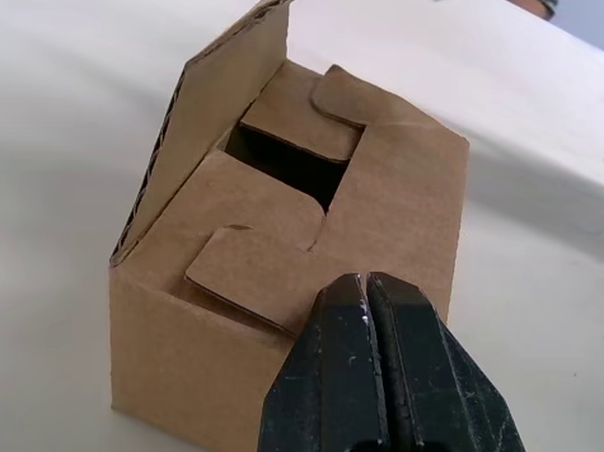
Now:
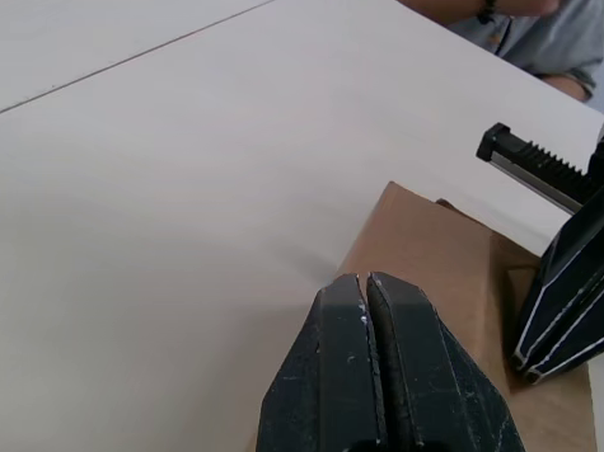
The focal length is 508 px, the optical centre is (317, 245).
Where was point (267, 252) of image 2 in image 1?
hidden
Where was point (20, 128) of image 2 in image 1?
out of view
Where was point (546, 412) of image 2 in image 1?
[410, 253]
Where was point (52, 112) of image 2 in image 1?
out of view
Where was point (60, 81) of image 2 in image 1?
out of view
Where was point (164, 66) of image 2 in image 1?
out of view
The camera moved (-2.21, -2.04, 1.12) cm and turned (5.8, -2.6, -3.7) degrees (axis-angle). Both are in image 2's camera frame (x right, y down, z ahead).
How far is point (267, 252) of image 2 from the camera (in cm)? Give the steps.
Same point in image 1: hidden, so can't triangulate
Estimated depth ≈ 21.9 cm
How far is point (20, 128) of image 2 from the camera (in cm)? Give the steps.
Same point in image 1: out of view, so can't triangulate
Estimated depth ≈ 21.9 cm
